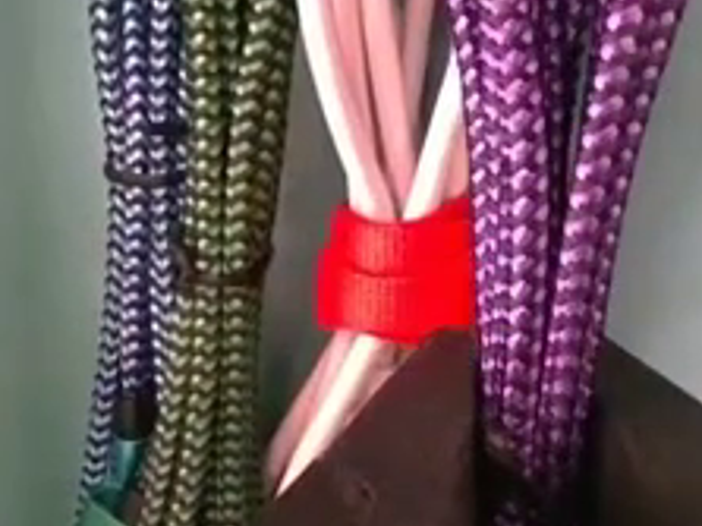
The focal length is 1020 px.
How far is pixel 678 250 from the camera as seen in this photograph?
0.14m

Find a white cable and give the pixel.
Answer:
(366, 1)

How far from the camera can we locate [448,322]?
0.387ft

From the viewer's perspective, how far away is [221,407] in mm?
134

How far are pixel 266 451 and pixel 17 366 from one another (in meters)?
0.04

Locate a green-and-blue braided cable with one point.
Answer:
(193, 26)

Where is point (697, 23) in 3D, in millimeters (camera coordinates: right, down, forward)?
(45, -31, 128)

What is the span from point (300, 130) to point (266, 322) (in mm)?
27

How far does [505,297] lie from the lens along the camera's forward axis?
0.09 m

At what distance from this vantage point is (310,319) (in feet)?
0.47

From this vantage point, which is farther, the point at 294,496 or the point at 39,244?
the point at 39,244

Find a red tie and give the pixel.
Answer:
[398,272]

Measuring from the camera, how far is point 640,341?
0.14 metres

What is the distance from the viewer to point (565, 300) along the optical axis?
9.0cm

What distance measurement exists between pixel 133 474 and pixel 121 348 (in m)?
0.02

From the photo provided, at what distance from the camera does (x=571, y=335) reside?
9.0 cm

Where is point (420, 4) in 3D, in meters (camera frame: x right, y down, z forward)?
(0.008, -0.030, 0.116)

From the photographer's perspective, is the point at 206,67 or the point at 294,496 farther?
the point at 206,67
